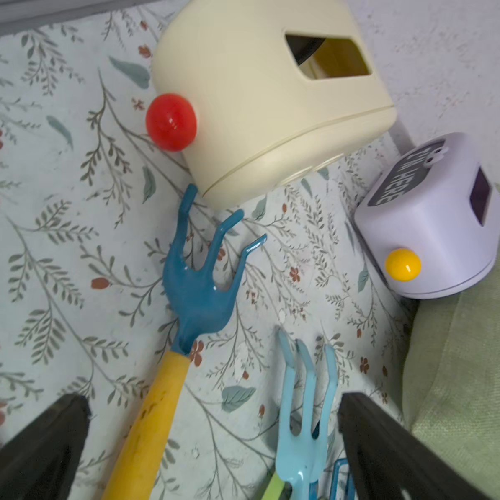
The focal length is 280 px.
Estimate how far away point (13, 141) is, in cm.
16.6
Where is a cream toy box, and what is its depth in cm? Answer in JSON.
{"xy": [264, 87], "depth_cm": 15.0}
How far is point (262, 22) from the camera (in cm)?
15.1
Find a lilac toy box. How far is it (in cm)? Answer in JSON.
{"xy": [438, 226], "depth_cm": 25.6}
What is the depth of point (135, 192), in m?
0.20
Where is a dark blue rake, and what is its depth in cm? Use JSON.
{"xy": [194, 283], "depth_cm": 18.8}
